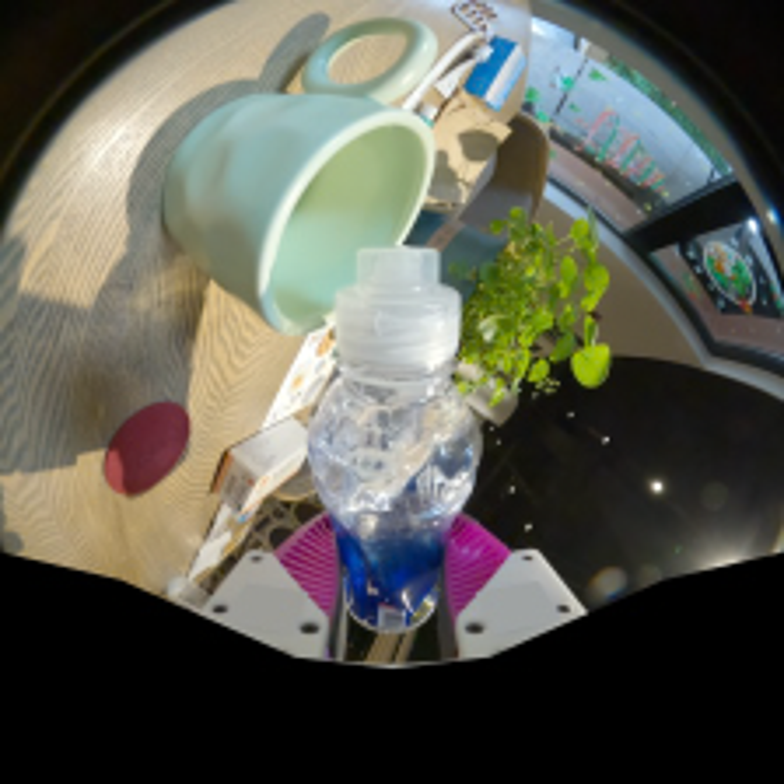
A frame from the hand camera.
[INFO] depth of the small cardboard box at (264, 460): 329 millimeters
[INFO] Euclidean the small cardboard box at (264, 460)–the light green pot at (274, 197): 321 millimeters
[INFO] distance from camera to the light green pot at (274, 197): 63 millimeters
